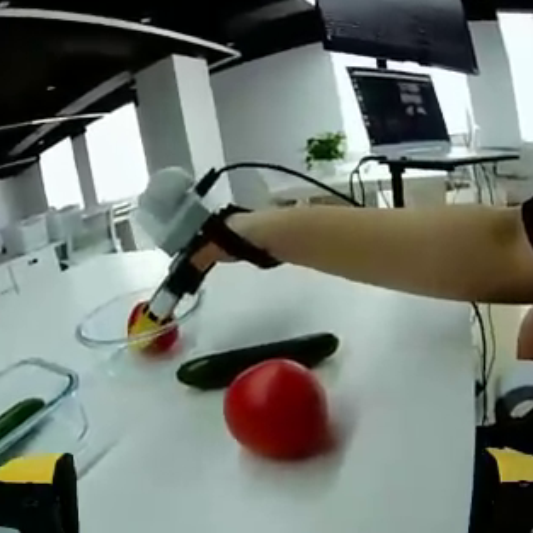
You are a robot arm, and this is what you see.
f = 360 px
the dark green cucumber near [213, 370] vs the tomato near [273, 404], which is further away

Between the dark green cucumber near [213, 370] and the tomato near [273, 404], the greater distance from the camera belongs to the dark green cucumber.

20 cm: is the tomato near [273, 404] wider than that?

no

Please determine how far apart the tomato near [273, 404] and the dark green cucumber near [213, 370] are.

In the real scene, the tomato near [273, 404] and the dark green cucumber near [213, 370] are separated by 13.2 cm, point to point.

